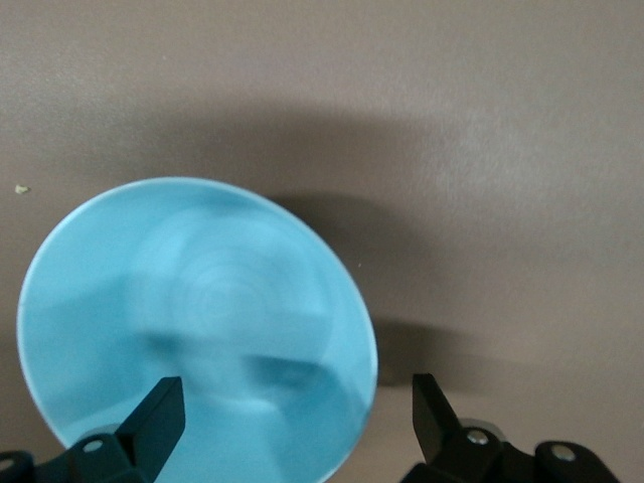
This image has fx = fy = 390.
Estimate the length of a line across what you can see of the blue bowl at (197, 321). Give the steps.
Actual size ≈ 12.6 cm
Opposite edges: (16, 330), (372, 330)
Apparent size = 372 - 16 = 356 px
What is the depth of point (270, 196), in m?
0.162
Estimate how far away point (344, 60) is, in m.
0.148
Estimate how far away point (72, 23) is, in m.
0.153
